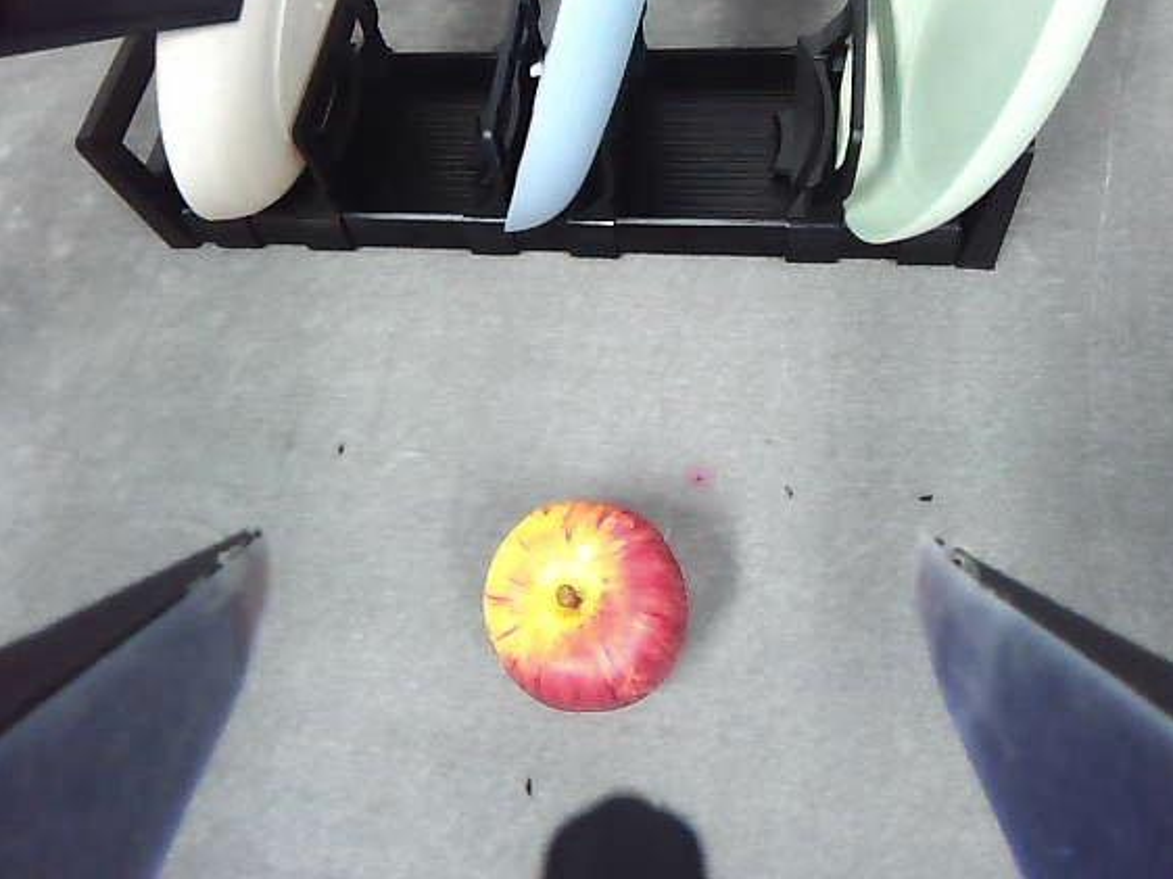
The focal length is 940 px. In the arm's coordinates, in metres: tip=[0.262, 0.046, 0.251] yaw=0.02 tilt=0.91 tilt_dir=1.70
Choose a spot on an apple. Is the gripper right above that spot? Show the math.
Apple: pixel (585, 604)
Spot straight below the gripper: (696, 784)
Error right in the picture ≈ -0.032 m
Error up in the picture ≈ 0.048 m
Picture right, in the arm's axes = (cos(yaw), sin(yaw)) = (cos(0.02), sin(0.02)) = (1.000, 0.020)
Picture up, in the arm's axes = (-sin(yaw), cos(yaw)) = (-0.020, 1.000)
Move = error right * picture right + error up * picture up = -0.032 * (1.000, 0.020) + 0.048 * (-0.020, 1.000) = (-0.033, 0.047) m
Target = tip + move = (0.262, 0.046) + (-0.033, 0.047) = (0.229, 0.093) m
Length of the move = sqrt((-0.033)^2 + 0.047^2) = 0.057 m
Lined up (within 0.02 m)? 0.057 >= 0.02, so no
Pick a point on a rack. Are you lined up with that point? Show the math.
Rack: pixel (702, 128)
Spot straight below the gripper: (696, 784)
Error right in the picture ≈ 0.015 m
Error up in the picture ≈ 0.296 m
Picture right, in the arm's axes = (cos(yaw), sin(yaw)) = (cos(0.02), sin(0.02)) = (1.000, 0.020)
Picture up, in the arm's axes = (-sin(yaw), cos(yaw)) = (-0.020, 1.000)
Move = error right * picture right + error up * picture up = 0.015 * (1.000, 0.020) + 0.296 * (-0.020, 1.000) = (0.009, 0.296) m
Target = tip + move = (0.262, 0.046) + (0.009, 0.296) = (0.271, 0.342) m
Length of the move = sqrt(0.009^2 + 0.296^2) = 0.296 m
Lined up (within 0.02 m)? 0.296 >= 0.02, so no
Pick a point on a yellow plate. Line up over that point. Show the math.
Yellow plate: pixel (251, 44)
Spot straight below the gripper: (696, 784)
Error right in the picture ≈ -0.143 m
Error up in the picture ≈ 0.226 m
Picture right, in the arm's axes = (cos(yaw), sin(yaw)) = (cos(0.02), sin(0.02)) = (1.000, 0.020)
Picture up, in the arm's axes = (-sin(yaw), cos(yaw)) = (-0.020, 1.000)
Move = error right * picture right + error up * picture up = -0.143 * (1.000, 0.020) + 0.226 * (-0.020, 1.000) = (-0.148, 0.223) m
Target = tip + move = (0.262, 0.046) + (-0.148, 0.223) = (0.114, 0.269) m
Length of the move = sqrt((-0.148)^2 + 0.223^2) = 0.268 m
Lined up before the move (within 0.02 m)? 0.268 >= 0.02, so no
